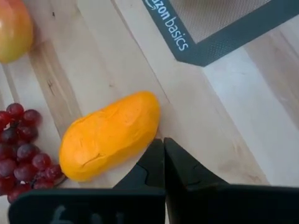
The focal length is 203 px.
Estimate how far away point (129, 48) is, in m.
0.226
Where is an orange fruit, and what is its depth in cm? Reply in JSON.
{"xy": [110, 134], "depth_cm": 17.4}
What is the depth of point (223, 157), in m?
0.189
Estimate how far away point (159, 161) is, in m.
0.077
